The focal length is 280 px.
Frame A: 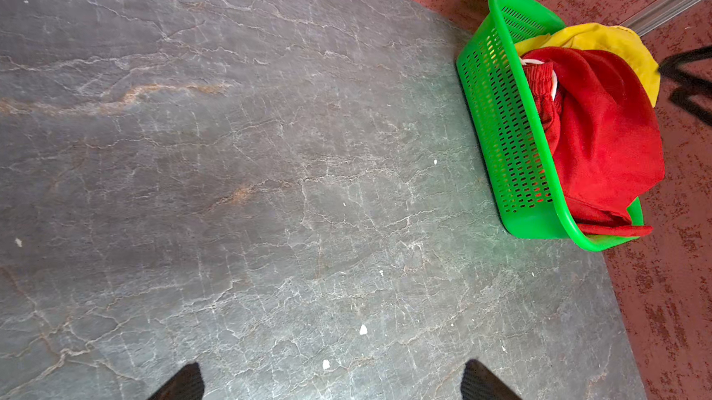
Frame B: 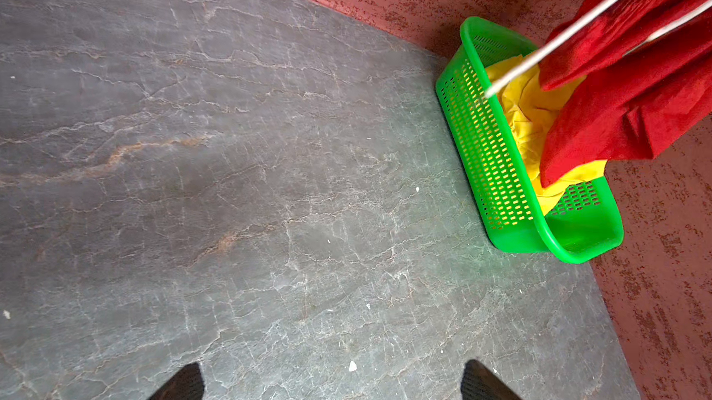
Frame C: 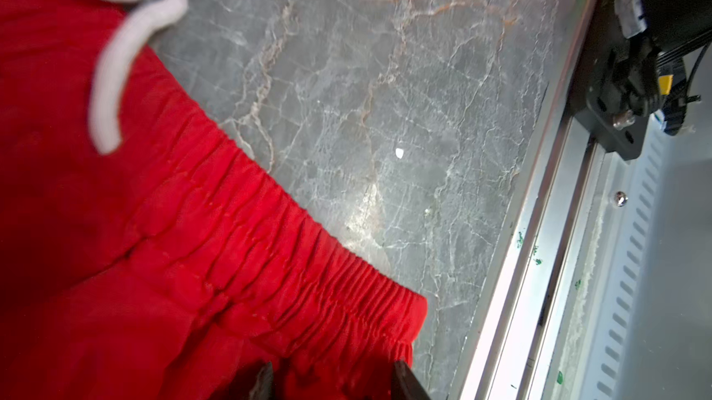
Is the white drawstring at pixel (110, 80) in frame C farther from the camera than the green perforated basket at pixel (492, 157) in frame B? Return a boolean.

false

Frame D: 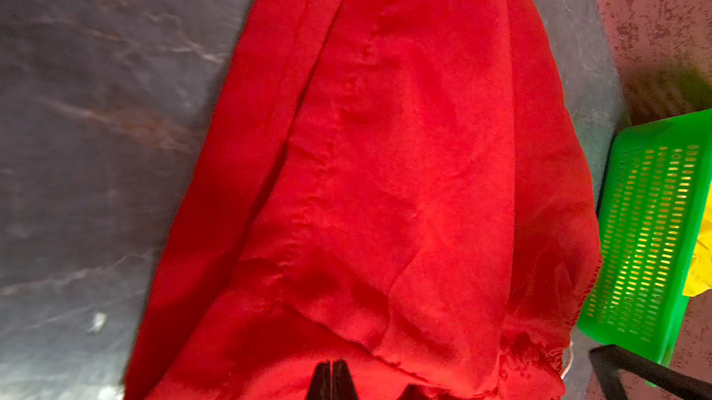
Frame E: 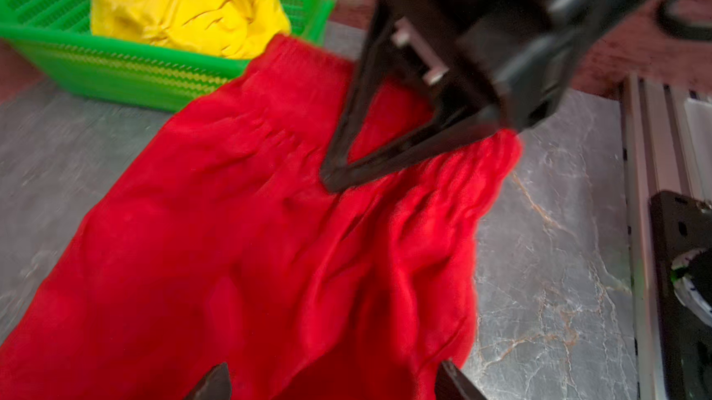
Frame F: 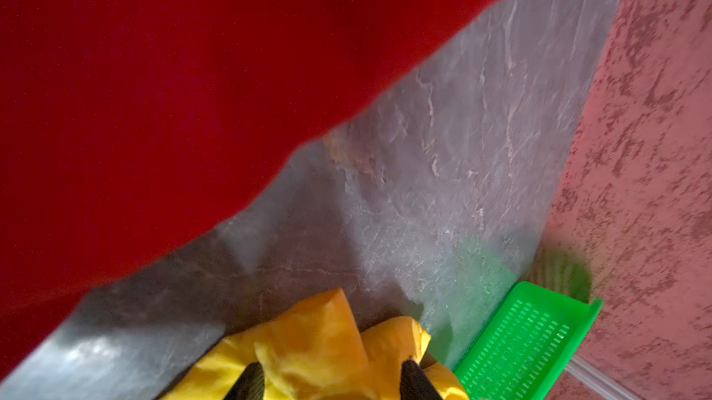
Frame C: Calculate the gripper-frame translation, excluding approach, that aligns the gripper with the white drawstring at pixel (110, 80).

left by 6.5 centimeters, then up by 8.5 centimeters

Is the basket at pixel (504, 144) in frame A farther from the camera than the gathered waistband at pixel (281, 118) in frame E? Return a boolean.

true

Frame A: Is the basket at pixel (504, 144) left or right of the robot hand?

right

